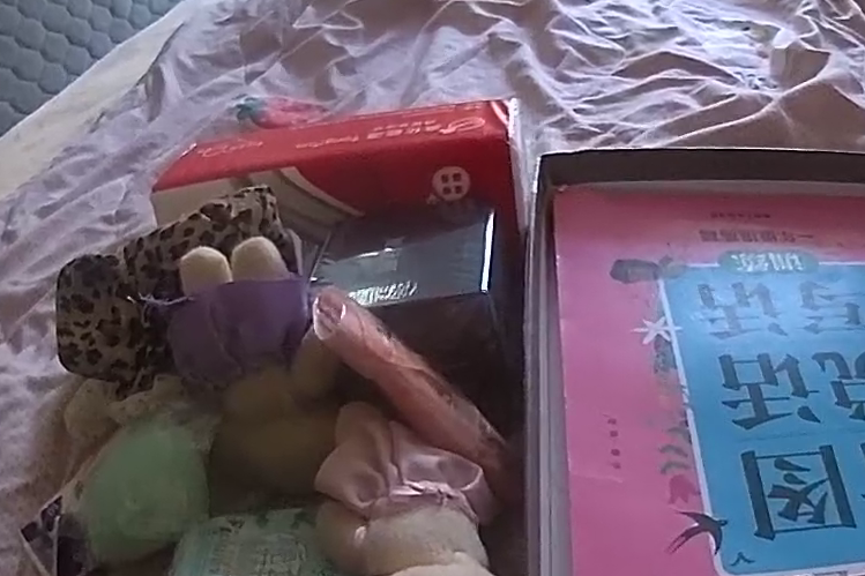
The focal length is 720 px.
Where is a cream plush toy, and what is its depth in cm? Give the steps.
Pixel: (404, 507)
Endpoints: (336, 563), (479, 536)
Size in the image = √((479 - 336)² + (563 - 536)²) = 146 px
True size ≈ 4.4 cm
Depth = focal length · true size / size in the image = 720 · 4.4 / 146 = 21.7 cm
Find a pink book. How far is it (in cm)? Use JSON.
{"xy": [796, 391], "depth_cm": 27.3}
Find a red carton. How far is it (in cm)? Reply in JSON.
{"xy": [328, 173], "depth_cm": 29.9}
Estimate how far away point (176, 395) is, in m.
0.251
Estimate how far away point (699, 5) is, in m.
0.657
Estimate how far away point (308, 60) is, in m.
0.595
